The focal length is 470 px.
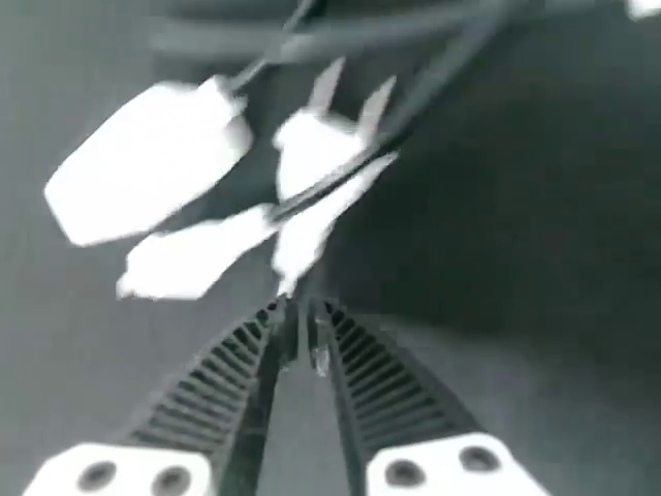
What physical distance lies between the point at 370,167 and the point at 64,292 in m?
0.137

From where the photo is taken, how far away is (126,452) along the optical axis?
0.250ft

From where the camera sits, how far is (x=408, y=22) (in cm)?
9.8

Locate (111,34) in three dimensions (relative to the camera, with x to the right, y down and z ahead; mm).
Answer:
(-62, -60, 137)

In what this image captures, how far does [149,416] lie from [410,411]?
49mm

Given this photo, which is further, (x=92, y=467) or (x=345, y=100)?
(x=345, y=100)

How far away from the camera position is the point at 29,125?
0.166 m

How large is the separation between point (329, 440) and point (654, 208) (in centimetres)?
9.8

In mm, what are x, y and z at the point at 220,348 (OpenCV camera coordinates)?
(-23, 24, 105)

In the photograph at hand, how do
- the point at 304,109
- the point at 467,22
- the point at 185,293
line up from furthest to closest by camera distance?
the point at 185,293 → the point at 304,109 → the point at 467,22

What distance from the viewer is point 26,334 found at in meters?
0.200

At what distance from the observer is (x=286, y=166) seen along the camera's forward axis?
0.398ft

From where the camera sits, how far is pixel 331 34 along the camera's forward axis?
0.107m

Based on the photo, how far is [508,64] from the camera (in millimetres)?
92

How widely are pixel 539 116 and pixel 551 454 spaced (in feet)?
0.242

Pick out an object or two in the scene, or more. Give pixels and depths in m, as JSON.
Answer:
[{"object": "white two-prong plug", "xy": [320, 145], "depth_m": 0.115}]

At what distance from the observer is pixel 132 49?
0.443 feet
